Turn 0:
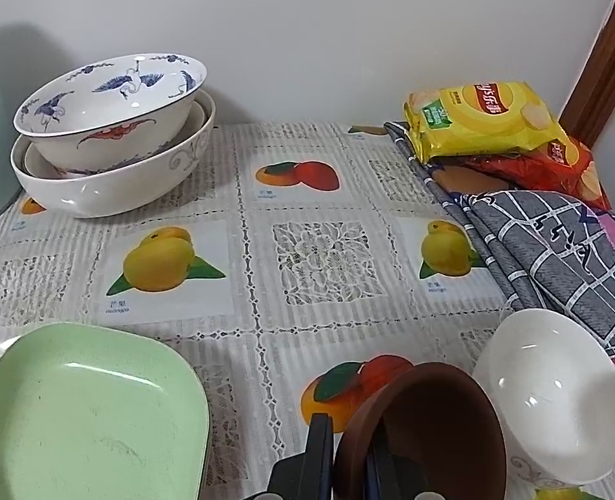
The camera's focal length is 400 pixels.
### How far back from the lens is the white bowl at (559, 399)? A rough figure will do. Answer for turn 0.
232 mm

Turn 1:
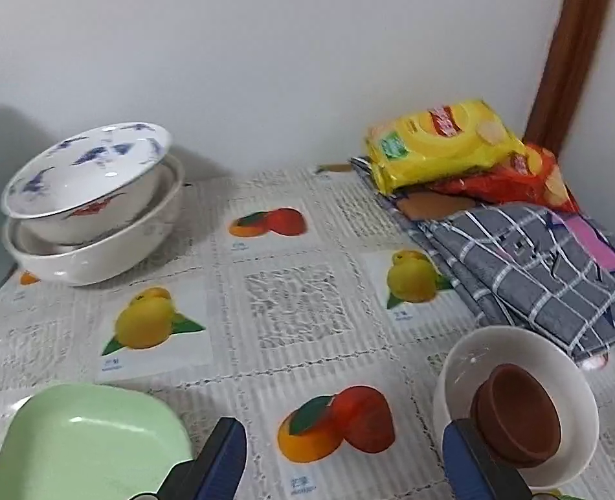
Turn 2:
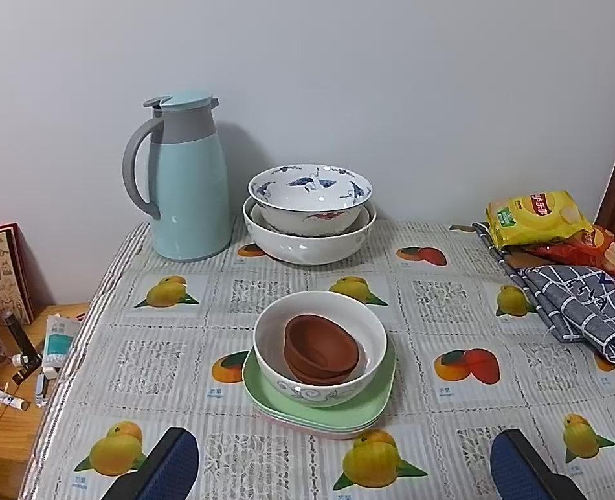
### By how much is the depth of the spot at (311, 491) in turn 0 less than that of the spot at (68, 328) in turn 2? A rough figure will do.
560 mm

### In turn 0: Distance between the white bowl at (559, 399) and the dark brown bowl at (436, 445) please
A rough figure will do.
178 mm

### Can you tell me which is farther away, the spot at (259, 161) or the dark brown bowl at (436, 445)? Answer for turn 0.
the spot at (259, 161)

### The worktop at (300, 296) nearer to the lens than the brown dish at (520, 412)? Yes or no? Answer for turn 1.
no

